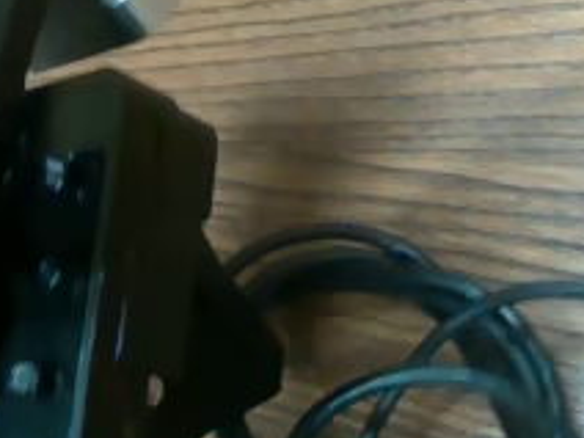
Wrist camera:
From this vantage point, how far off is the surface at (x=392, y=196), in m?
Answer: Depth: 0.254 m.
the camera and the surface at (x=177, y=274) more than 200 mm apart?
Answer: no
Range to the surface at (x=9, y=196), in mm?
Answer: It's about 153 mm away.
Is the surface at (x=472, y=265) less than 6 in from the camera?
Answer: no
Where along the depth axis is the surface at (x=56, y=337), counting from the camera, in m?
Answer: It's 0.138 m away.
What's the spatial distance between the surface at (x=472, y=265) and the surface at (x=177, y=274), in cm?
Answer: Around 10.8 cm, point to point.
